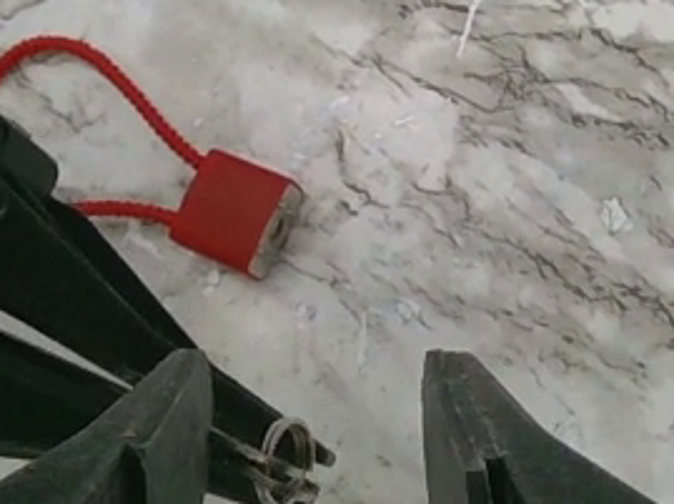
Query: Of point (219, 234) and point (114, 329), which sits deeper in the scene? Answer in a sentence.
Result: Depth comparison of point (219, 234) and point (114, 329): the farther is point (219, 234).
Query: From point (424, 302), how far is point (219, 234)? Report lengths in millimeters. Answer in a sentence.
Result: The 3D distance between point (424, 302) and point (219, 234) comes to 67 mm.
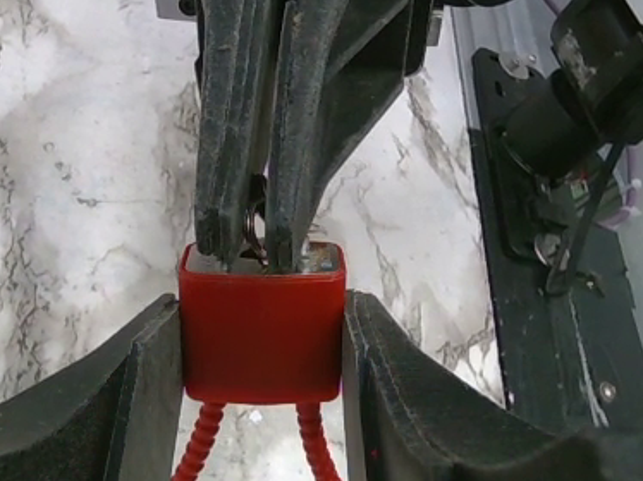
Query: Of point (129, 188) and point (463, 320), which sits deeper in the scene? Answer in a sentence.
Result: Depth comparison of point (129, 188) and point (463, 320): the farther is point (463, 320).
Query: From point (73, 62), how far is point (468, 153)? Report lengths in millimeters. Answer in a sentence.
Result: The 3D distance between point (73, 62) and point (468, 153) comes to 275 mm.
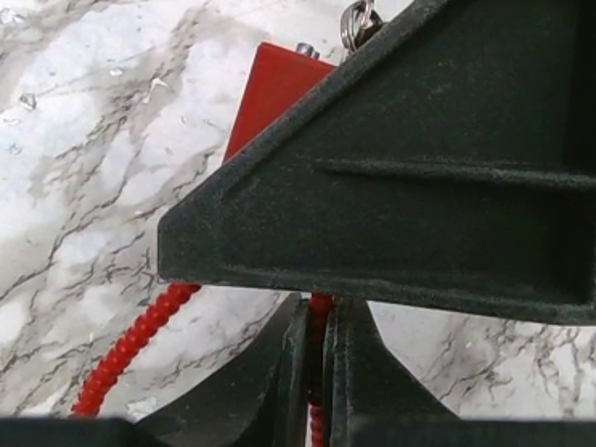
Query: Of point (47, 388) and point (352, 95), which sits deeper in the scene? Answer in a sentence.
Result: Depth comparison of point (47, 388) and point (352, 95): the farther is point (47, 388).
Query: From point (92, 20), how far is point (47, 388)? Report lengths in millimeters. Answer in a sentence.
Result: The 3D distance between point (92, 20) and point (47, 388) comes to 175 mm.
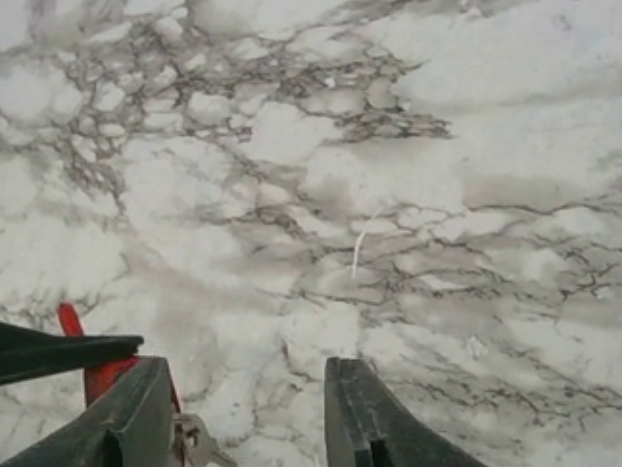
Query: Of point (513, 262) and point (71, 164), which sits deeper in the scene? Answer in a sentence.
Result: Depth comparison of point (513, 262) and point (71, 164): the farther is point (71, 164).
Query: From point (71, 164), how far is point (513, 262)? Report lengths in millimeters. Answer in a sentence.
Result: The 3D distance between point (71, 164) and point (513, 262) comes to 309 mm.
